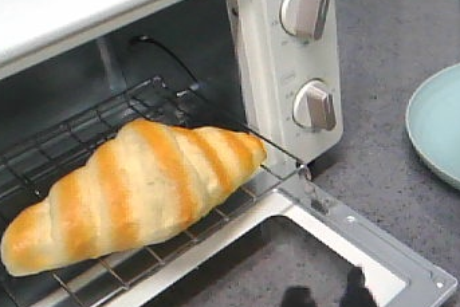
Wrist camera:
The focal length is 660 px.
**I'd like to know the width of the bread seen at x=157, y=177. Reply in plain English.**
The span of the bread seen at x=157, y=177 from edge to edge is 62 millimeters.

**Tell me the distance from the viewpoint to the oven seen at x=67, y=16. Reply in plain English.**
The z-distance from the camera to the oven seen at x=67, y=16 is 323 millimeters.

**Need the bread seen at x=157, y=177's length. Reply in plain English.**
A ruler laid along the bread seen at x=157, y=177 would read about 130 millimeters.

